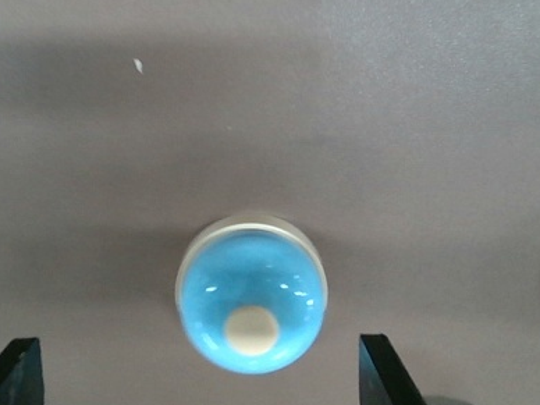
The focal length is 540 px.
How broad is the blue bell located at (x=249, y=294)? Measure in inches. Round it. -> Approx. 2 in.
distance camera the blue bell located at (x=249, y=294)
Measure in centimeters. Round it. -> Approx. 20 cm.
